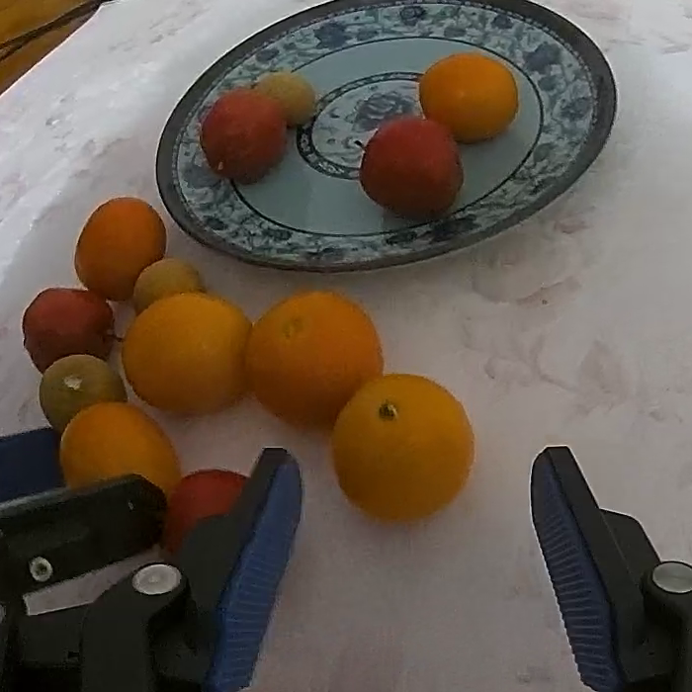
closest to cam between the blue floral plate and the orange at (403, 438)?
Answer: The orange
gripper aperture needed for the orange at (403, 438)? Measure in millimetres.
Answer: 31 mm
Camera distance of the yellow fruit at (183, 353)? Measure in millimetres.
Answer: 153 mm
